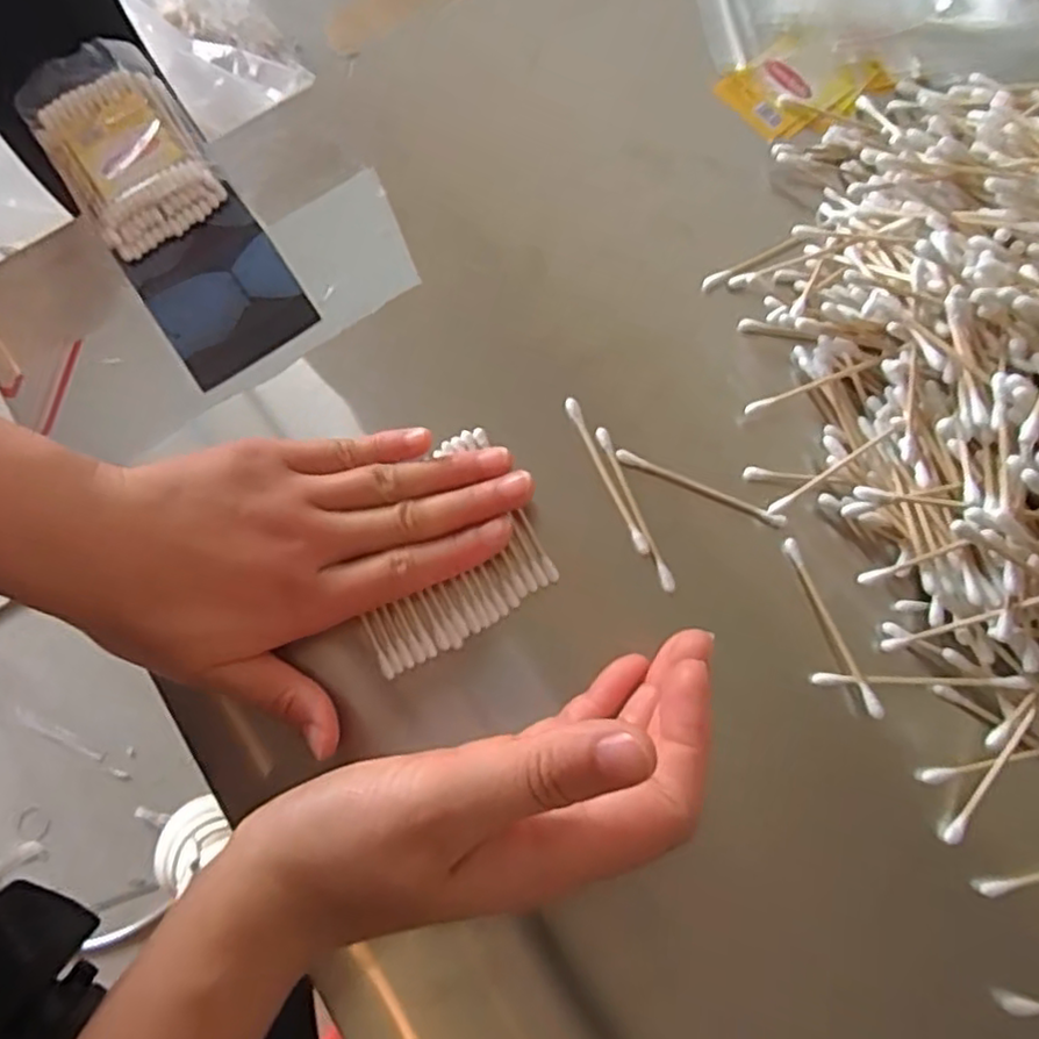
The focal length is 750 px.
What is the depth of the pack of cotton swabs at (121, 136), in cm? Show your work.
Opposite edges: (66, 56), (180, 237)
True span ≈ 10.1 cm
Span in the image = √((180 − 66)² + (237 − 56)²) = 214 px
Distance from the camera = focal length × true span ÷ span in the image = 750 × 10.1 ÷ 214 = 35.4 cm
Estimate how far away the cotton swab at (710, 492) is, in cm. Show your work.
Opposite edges: (615, 455), (785, 526)
True span ≈ 7.4 cm
Span in the image = √((785 − 615)² + (526 − 455)²) = 184 px
Distance from the camera = focal length × true span ÷ span in the image = 750 × 7.4 ÷ 184 = 30.2 cm
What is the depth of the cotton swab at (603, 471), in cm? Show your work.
Opposite edges: (567, 398), (645, 556)
True span ≈ 7.2 cm
Span in the image = √((645 − 567)² + (556 − 398)²) = 176 px
Distance from the camera = focal length × true span ÷ span in the image = 750 × 7.2 ÷ 176 = 30.7 cm
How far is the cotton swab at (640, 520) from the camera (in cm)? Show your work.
Opposite edges: (599, 427), (672, 593)
True span ≈ 7.3 cm
Span in the image = √((672 − 599)² + (593 − 427)²) = 181 px
Distance from the camera = focal length × true span ÷ span in the image = 750 × 7.3 ÷ 181 = 30.2 cm
